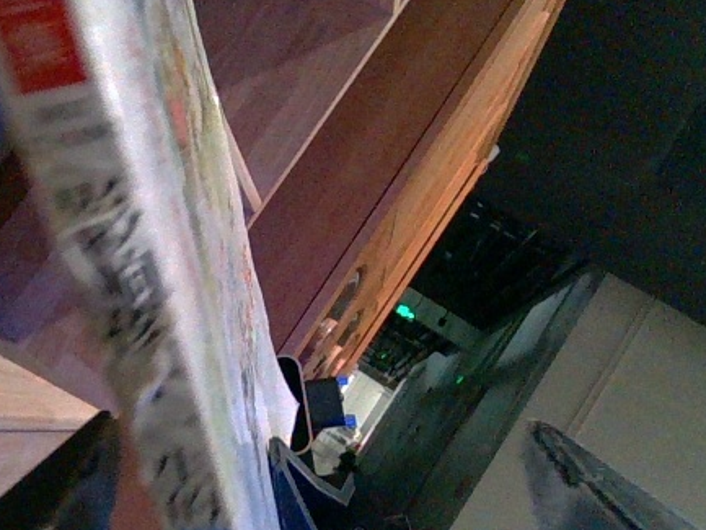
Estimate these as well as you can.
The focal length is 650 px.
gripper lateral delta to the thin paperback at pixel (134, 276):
0.023 m to the left
